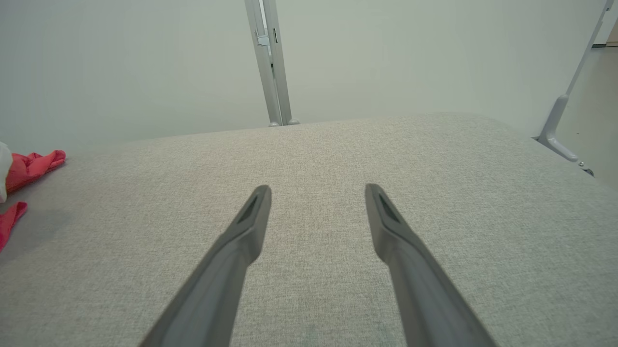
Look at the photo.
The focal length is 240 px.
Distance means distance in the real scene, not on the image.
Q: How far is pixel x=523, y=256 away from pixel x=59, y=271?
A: approx. 41.2 cm
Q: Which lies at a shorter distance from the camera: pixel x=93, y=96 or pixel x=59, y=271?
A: pixel x=59, y=271
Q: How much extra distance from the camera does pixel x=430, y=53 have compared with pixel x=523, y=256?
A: approx. 45.0 cm
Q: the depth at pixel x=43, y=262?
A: approx. 22.4 cm
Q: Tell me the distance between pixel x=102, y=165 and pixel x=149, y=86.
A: approx. 38.7 cm
